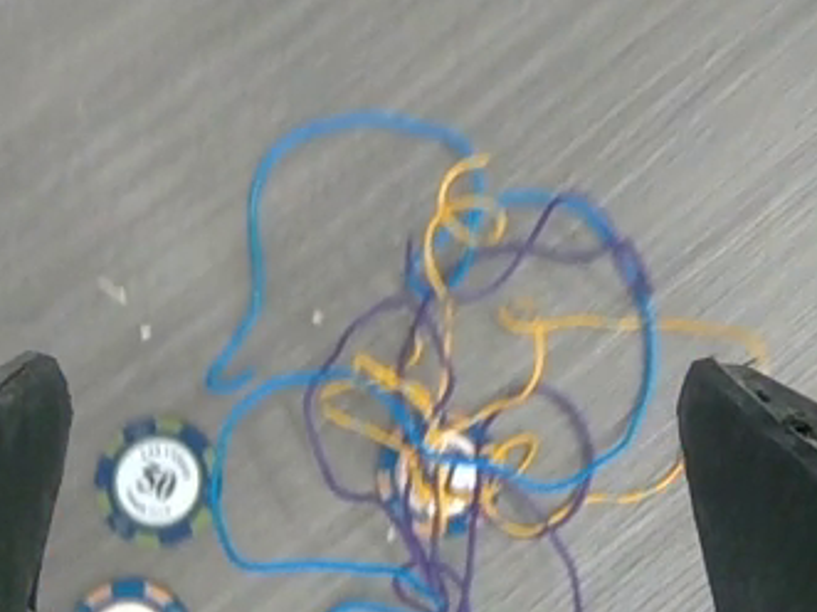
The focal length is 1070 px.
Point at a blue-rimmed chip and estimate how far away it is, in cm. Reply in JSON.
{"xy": [159, 457], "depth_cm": 34.0}
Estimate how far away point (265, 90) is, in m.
0.361
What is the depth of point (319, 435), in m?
0.344
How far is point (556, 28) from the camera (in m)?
0.367
